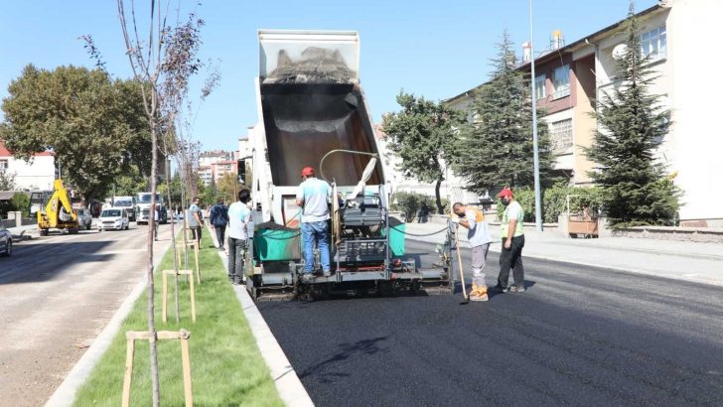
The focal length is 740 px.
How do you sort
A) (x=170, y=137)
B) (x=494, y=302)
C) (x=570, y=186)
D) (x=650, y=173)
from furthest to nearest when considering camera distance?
(x=570, y=186), (x=650, y=173), (x=170, y=137), (x=494, y=302)

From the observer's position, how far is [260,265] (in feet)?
37.3

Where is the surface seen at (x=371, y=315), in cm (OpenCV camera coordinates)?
(14, 145, 954)

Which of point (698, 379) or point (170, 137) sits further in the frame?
point (170, 137)

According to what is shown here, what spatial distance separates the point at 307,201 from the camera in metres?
10.4

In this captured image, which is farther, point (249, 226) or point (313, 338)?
point (249, 226)

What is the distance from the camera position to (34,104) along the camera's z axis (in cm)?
5484

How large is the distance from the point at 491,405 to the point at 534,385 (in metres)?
0.68

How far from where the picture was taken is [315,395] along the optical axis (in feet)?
18.5

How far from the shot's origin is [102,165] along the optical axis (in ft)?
188

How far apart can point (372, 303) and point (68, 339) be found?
4173 millimetres

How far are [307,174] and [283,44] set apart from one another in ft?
9.39

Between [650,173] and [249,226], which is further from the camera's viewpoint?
[650,173]

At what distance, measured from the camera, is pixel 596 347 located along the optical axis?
729 centimetres

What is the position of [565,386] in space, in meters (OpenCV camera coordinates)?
(1.61, 1.44, 5.79)

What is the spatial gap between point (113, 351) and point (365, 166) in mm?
5509

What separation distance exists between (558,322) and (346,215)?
3281 millimetres

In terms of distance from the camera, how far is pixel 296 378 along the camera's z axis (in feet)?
19.4

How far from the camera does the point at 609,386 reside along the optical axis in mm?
5770

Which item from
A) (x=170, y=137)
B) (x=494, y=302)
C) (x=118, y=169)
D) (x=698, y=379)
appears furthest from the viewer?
(x=118, y=169)

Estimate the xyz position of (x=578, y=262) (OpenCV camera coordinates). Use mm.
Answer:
(5185, 1412, 17562)

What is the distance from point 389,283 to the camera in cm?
1126

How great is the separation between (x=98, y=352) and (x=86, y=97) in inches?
2092
